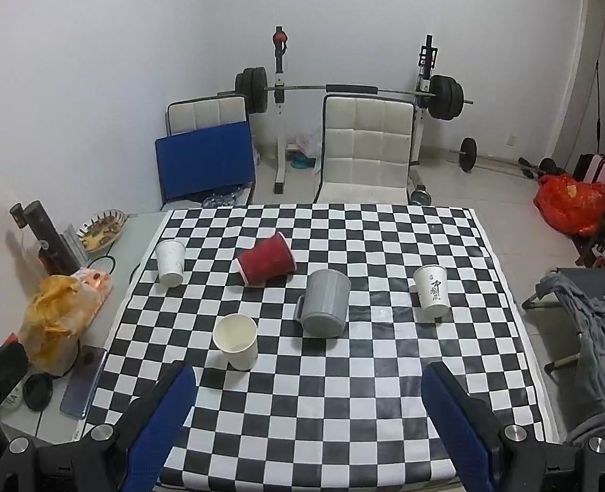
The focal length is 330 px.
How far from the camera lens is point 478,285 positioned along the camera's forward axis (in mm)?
708

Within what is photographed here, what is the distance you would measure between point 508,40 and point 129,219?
2926 mm

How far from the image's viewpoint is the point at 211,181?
1.546 meters

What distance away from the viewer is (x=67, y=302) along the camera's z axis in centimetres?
51.6

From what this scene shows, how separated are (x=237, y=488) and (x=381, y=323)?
16.71 inches

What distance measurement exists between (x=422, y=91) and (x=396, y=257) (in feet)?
6.016

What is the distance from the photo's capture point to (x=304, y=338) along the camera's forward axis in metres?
0.622

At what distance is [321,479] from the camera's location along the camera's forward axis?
1.376 feet

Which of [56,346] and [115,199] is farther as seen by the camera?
[115,199]

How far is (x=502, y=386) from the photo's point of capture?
0.515 m

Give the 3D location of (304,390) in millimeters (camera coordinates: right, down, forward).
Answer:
(3, 256, 542)

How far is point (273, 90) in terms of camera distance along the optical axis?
2.097 meters

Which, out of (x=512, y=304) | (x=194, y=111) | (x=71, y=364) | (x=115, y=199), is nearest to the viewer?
(x=71, y=364)

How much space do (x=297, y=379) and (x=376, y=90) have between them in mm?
2060

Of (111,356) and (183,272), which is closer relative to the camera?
(111,356)

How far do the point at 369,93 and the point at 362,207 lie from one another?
1.515 m

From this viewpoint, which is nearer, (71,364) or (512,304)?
(71,364)

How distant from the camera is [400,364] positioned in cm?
57.1

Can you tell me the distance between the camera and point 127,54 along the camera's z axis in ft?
3.471

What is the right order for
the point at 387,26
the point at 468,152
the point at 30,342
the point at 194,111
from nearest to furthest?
the point at 30,342 → the point at 194,111 → the point at 387,26 → the point at 468,152

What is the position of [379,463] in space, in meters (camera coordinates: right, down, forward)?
(0.127, 0.351, 0.435)

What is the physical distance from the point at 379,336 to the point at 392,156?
1086 millimetres

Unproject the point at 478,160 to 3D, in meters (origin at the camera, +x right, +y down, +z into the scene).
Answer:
(1.638, -0.834, 2.684)
